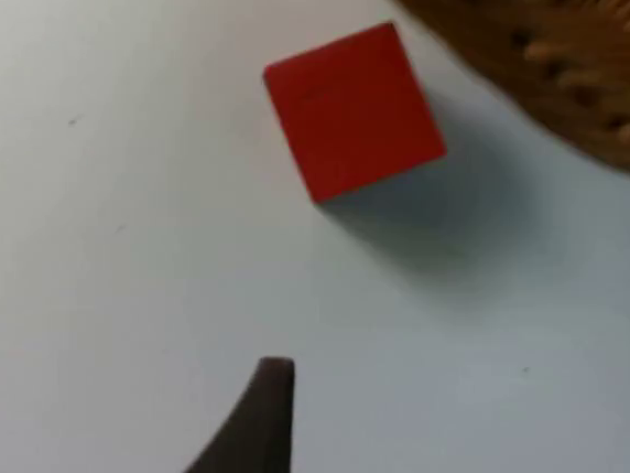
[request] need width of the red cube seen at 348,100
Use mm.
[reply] roughly 47mm
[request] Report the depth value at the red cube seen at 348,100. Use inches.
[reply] roughly 8.7in
